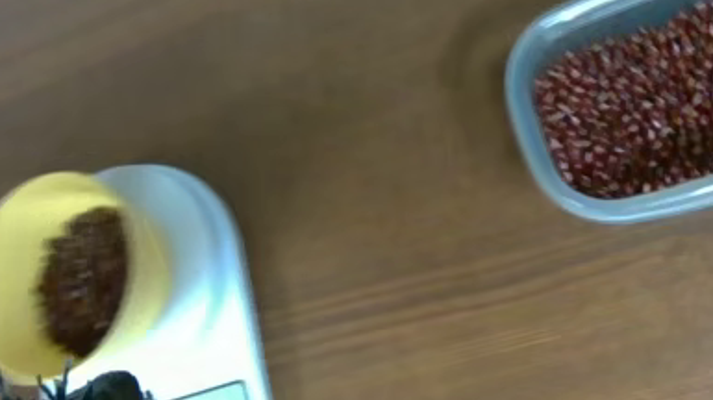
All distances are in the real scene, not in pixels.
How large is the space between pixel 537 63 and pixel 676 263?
0.14 metres

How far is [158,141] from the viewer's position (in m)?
0.47

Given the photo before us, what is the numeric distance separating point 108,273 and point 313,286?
0.13 m

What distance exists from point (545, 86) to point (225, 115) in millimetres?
241

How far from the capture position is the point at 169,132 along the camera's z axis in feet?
1.54

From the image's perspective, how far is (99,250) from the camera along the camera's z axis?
1.324 ft

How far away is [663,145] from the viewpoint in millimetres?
307

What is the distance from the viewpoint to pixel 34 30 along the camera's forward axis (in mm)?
547

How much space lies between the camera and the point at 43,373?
0.37 meters

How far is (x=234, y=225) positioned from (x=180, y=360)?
9.0 cm

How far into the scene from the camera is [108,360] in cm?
35.8

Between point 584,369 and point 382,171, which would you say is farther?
point 382,171

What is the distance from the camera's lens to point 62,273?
1.350ft

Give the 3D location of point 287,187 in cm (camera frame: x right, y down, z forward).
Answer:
(-4.5, -0.8, 42.3)

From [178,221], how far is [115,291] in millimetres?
55

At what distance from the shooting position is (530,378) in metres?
0.34

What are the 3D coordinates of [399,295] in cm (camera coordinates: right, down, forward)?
(2.8, 5.9, 37.7)

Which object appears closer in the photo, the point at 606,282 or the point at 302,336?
the point at 606,282

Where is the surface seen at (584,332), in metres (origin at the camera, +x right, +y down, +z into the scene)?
(0.131, 0.076, 0.331)

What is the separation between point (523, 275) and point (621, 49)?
0.14m

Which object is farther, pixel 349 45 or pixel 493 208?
pixel 349 45

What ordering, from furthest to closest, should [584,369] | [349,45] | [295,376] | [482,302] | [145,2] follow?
[145,2]
[349,45]
[295,376]
[482,302]
[584,369]

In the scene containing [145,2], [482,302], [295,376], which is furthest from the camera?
[145,2]
